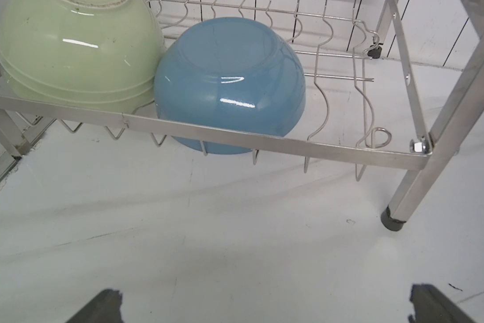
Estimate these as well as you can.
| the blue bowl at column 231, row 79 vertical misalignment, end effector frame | 3 cm up |
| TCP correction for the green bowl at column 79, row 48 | 10 cm left / 5 cm up |
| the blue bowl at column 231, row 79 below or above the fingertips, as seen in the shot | above |
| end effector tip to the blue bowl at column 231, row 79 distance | 11 cm |
